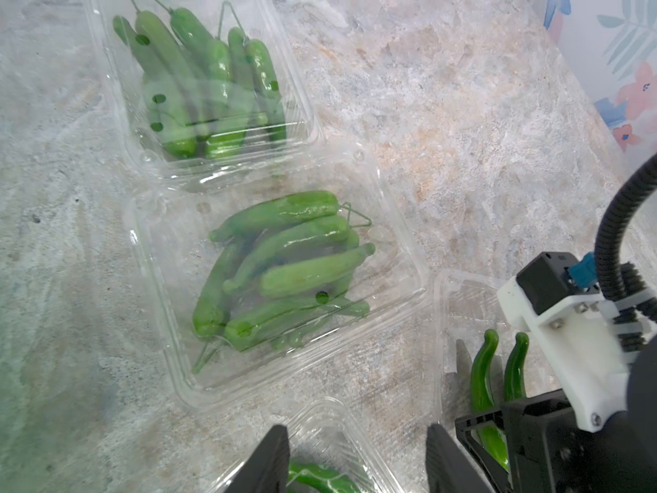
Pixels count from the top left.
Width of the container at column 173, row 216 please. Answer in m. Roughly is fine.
0.21 meters.

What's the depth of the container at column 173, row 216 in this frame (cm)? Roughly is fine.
23 centimeters.

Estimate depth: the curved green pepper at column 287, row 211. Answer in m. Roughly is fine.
0.22 meters.

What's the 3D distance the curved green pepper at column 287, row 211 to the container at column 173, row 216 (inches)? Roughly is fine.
4 inches.

